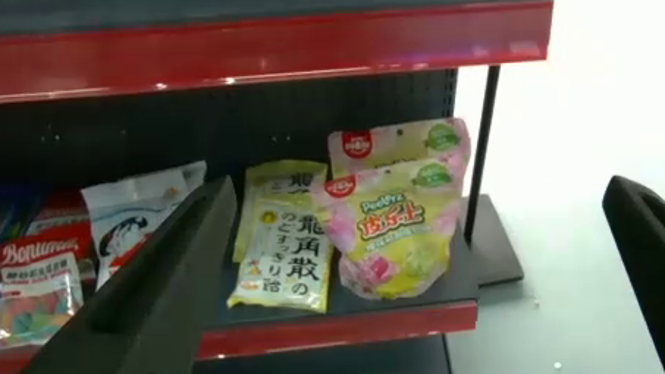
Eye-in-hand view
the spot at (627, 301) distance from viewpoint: 1.176 m
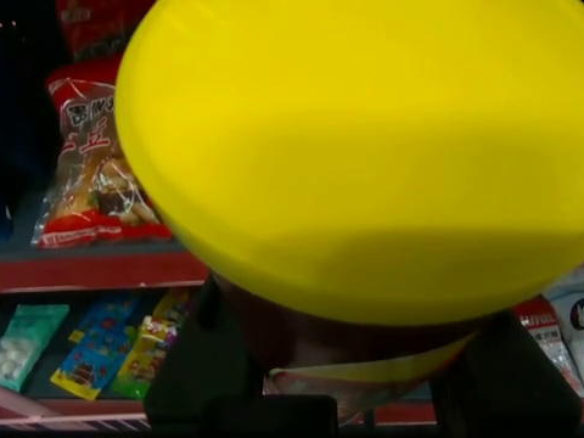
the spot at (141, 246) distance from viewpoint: 0.425 m
